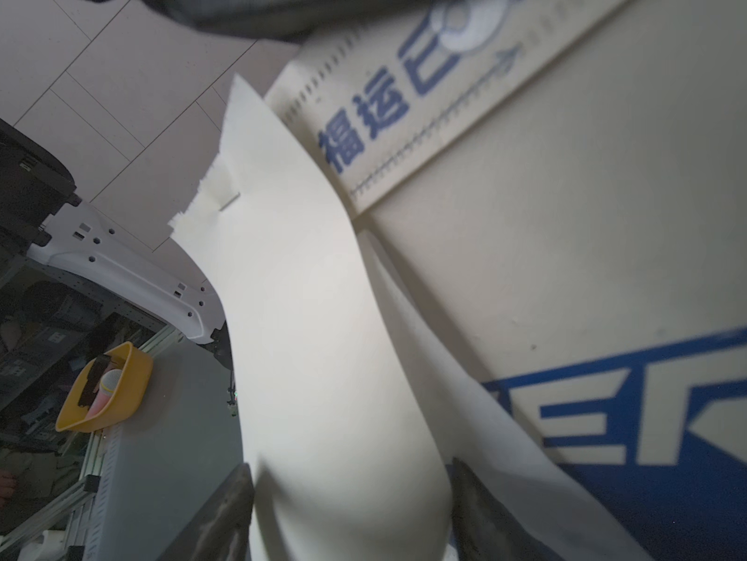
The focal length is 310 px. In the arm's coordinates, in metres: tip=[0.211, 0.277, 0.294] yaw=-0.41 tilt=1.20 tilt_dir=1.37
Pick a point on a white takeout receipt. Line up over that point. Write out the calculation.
White takeout receipt: at (302, 316)
Spot straight below the gripper: (350, 477)
Offset right in the picture ≈ 0.006 m (measured in the arm's xy plane; from this camera angle, the point appears left of the landing spot)
Offset up in the picture ≈ 0.028 m
Picture right, in the arm's axes = (cos(yaw), sin(yaw)) = (cos(-0.41), sin(-0.41)) = (0.917, -0.399)
Picture up, in the arm's axes = (-sin(yaw), cos(yaw)) = (0.399, 0.917)
Move = offset right × picture right + offset up × picture up = 0.006 × (0.917, -0.399) + 0.028 × (0.399, 0.917) = (0.017, 0.023) m
Target = tip + move = (0.211, 0.277) + (0.017, 0.023) = (0.228, 0.300) m
Distance to move = √(0.017² + 0.023²) = 0.029 m
Already lined up (within 0.02 m)? 0.029 ≥ 0.02, so no
